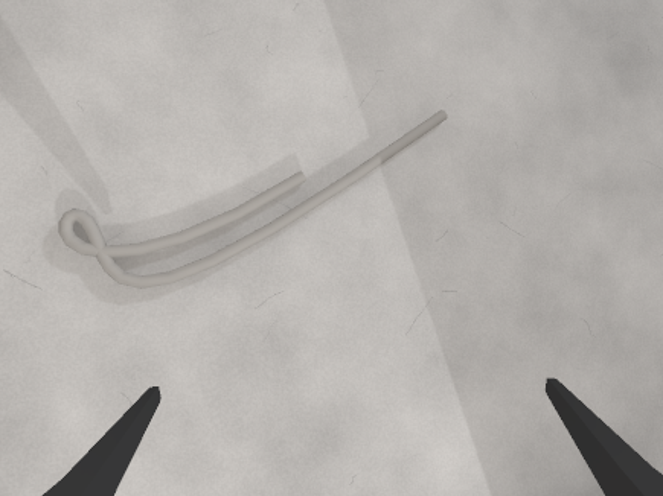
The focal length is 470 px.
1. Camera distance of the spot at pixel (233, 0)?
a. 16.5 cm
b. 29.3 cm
a. 16.5 cm
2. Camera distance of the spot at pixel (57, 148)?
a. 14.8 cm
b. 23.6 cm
a. 14.8 cm
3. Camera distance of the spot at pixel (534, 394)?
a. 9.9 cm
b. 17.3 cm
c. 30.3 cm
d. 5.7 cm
b. 17.3 cm
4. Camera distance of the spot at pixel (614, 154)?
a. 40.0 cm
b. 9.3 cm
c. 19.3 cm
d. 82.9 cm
c. 19.3 cm
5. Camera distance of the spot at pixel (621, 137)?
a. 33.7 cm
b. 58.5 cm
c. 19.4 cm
c. 19.4 cm
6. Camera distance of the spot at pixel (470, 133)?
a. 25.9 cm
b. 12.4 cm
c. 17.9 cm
c. 17.9 cm
